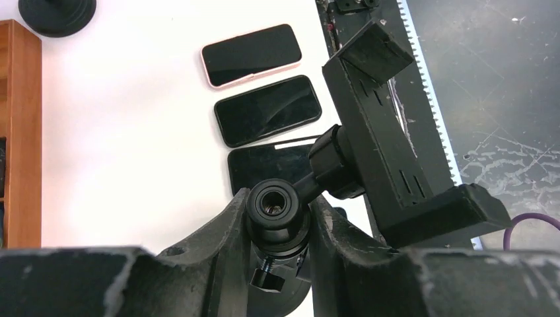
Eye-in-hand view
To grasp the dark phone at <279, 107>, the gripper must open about 7.5 centimeters.
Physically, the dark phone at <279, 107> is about 14.9 centimeters in length.
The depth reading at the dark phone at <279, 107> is 42.2 centimeters.
